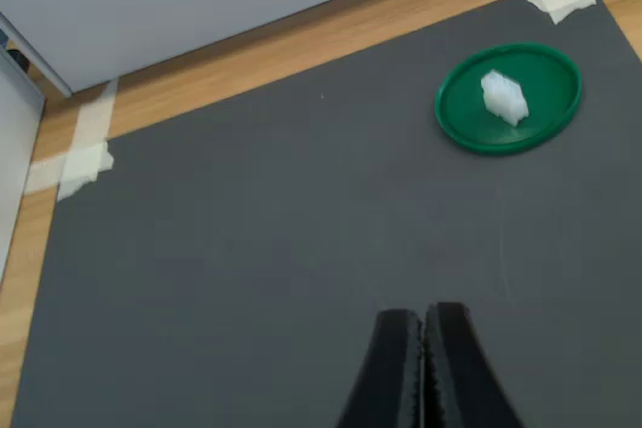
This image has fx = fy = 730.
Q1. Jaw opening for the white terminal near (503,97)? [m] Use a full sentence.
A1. The width across the white terminal near (503,97) works out to 0.023 m.

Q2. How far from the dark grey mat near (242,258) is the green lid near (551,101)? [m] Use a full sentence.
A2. A straight line from the green lid near (551,101) to the dark grey mat near (242,258) would be 0.204 m long.

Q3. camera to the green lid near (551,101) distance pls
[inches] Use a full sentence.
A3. The green lid near (551,101) appears at a camera distance of 17.1 in.

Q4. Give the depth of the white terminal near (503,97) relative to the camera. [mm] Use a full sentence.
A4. The camera is separated from the white terminal near (503,97) by 430 mm.

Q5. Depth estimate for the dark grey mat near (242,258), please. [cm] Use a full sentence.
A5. In camera coordinates, the dark grey mat near (242,258) has a depth of 43.4 cm.

